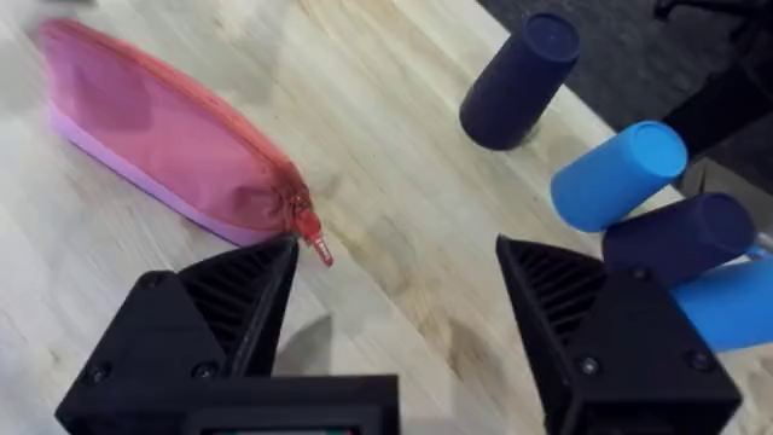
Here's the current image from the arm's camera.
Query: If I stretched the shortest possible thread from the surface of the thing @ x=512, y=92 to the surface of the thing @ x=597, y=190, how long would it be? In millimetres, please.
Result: 48
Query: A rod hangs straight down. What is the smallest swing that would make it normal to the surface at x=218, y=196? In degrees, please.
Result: 61
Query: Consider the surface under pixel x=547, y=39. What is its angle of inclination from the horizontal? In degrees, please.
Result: 2
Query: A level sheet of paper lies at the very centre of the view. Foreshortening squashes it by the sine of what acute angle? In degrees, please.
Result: 68
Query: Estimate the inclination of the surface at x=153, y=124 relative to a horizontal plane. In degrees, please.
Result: 41
